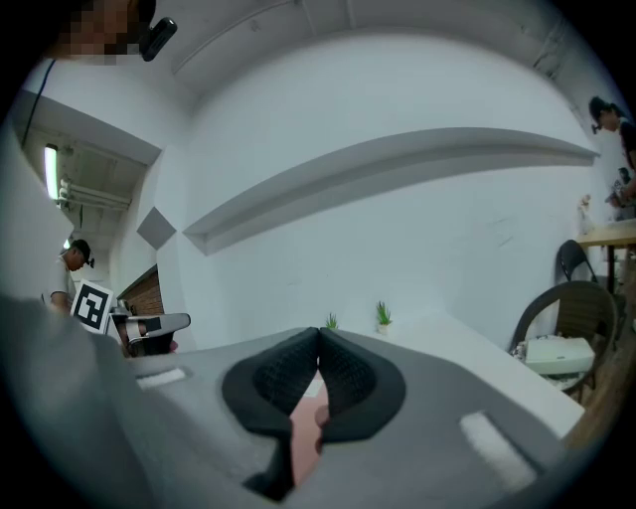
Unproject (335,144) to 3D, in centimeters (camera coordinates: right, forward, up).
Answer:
(6.8, 52.5, 43.6)

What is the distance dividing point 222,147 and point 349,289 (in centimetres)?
107.8

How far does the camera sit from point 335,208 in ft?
2.240

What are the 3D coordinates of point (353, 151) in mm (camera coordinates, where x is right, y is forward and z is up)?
(143, 544, 421)

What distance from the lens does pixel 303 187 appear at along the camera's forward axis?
2.403ft

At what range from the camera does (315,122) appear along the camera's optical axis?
1.822 feet

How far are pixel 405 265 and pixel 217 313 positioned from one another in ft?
3.690

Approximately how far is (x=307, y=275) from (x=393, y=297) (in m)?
0.392

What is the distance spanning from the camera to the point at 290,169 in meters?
0.573

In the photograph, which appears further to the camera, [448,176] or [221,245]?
[221,245]

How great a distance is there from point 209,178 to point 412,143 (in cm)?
107.9

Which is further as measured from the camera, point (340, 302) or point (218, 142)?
point (218, 142)

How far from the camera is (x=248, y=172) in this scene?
626 mm

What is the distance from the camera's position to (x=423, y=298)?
551 millimetres

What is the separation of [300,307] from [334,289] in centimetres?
18.8

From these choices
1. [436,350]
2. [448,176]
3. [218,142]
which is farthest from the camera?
[218,142]

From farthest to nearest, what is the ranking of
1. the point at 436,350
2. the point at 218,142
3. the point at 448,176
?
the point at 218,142 > the point at 448,176 > the point at 436,350

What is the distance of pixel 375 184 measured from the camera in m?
0.641

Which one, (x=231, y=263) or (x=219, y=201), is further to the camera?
(x=231, y=263)

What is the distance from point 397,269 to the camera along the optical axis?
59.1 cm

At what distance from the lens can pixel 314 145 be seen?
0.548 m

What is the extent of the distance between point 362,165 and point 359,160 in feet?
0.167

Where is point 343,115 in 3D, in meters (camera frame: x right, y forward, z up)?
(0.110, 0.524, 0.611)
